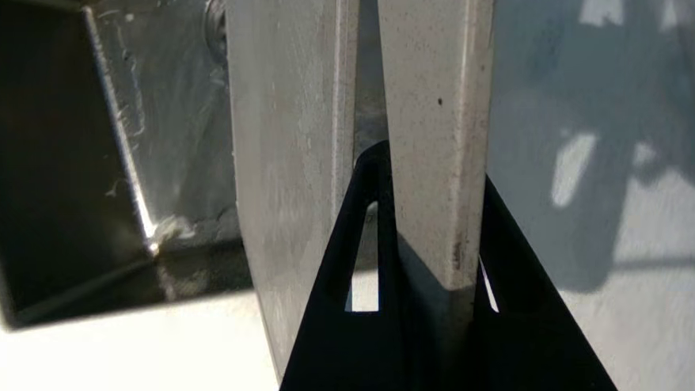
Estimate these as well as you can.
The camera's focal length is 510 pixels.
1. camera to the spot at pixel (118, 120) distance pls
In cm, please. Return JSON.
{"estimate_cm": 73.7}
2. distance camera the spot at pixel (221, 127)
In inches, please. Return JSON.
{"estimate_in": 26.8}
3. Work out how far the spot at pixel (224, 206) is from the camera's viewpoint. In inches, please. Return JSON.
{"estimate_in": 27.4}
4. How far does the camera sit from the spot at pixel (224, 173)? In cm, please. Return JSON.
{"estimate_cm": 68.9}
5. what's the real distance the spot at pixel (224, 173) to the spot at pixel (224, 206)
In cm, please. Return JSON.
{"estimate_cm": 4.4}
